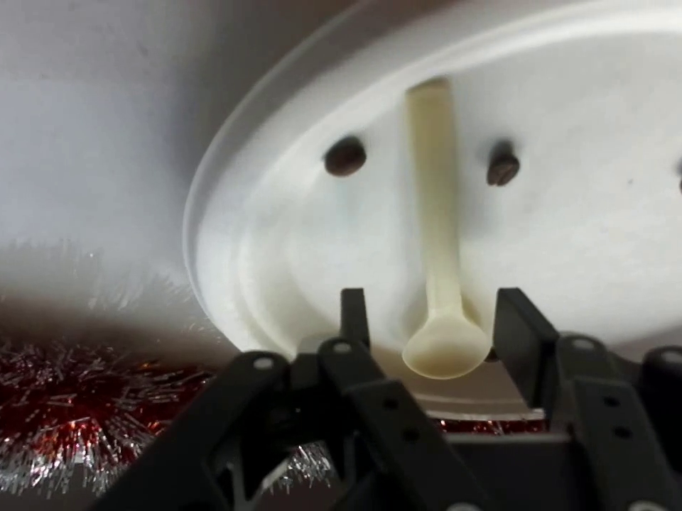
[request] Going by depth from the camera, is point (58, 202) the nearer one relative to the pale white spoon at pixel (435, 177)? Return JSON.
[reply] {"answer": false}
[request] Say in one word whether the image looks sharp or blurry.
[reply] Blurry
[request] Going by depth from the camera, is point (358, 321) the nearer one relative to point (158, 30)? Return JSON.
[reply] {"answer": false}
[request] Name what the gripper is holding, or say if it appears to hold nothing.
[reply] Nothing, its fingers appear open
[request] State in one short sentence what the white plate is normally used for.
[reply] It is normally used for serving or holding food.
